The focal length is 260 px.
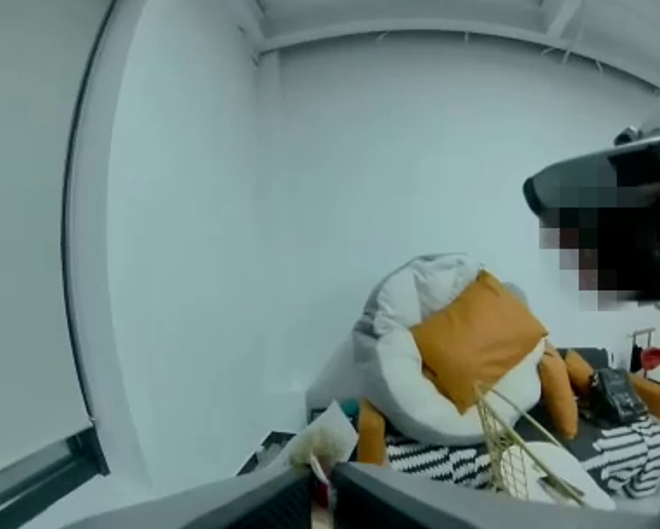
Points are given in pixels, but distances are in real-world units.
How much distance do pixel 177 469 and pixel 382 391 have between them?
0.790 m

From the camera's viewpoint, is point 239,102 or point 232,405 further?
point 239,102

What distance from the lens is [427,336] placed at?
0.971 metres

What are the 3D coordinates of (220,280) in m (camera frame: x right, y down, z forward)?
(-0.470, 0.058, 1.067)

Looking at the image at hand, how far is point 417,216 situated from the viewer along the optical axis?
1.474 meters

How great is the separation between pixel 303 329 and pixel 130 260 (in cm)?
103.0

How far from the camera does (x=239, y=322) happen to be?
1.182 m

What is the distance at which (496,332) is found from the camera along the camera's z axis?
911mm

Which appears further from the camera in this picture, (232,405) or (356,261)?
(356,261)

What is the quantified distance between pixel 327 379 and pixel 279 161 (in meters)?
1.352

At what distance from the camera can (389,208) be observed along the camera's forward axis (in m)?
1.494

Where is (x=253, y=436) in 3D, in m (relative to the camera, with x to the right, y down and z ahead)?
(-0.410, 0.906, 1.147)

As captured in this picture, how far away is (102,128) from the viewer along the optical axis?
0.602 metres

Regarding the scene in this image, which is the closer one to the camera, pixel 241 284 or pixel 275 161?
pixel 241 284

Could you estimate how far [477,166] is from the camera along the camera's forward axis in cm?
145.3

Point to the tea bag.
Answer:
(320,446)

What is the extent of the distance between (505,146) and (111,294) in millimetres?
2018

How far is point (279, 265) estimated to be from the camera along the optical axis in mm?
1530
